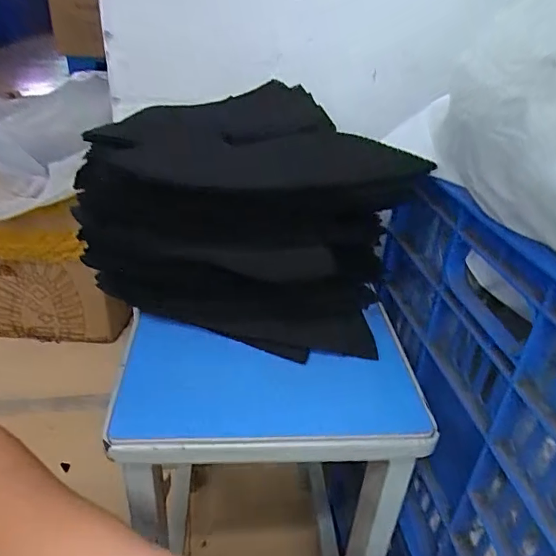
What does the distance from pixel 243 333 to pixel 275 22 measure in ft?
0.81

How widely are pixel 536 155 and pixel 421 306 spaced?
218 mm

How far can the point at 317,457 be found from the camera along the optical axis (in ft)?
1.09

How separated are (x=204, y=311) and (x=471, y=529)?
0.27 meters

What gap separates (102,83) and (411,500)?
104.6cm

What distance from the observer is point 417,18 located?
0.43 meters

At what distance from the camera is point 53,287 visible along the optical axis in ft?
3.04

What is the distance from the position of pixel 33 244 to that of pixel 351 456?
0.75 metres

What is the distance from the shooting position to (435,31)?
1.532 ft

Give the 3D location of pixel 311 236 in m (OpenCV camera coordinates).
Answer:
(0.025, -0.031, 0.358)

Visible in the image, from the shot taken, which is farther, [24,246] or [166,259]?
[24,246]

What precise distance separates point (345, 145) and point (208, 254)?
15.4cm

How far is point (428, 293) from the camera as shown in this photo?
41.4 cm

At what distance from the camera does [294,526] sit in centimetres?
71.3

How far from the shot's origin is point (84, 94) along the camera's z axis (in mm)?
1108

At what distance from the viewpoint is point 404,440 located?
13.14 inches

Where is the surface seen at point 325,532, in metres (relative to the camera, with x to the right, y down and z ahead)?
(0.066, 0.353, 0.658)

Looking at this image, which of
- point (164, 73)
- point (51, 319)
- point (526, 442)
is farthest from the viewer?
point (51, 319)

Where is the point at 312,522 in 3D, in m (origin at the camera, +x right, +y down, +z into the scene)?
(0.051, 0.362, 0.706)

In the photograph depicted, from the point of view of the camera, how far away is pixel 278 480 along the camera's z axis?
723 millimetres

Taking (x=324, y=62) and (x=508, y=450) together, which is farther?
(x=324, y=62)

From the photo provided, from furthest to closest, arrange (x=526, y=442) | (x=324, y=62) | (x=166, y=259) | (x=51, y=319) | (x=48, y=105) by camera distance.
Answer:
(x=48, y=105) → (x=51, y=319) → (x=324, y=62) → (x=166, y=259) → (x=526, y=442)

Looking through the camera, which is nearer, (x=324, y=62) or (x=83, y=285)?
(x=324, y=62)
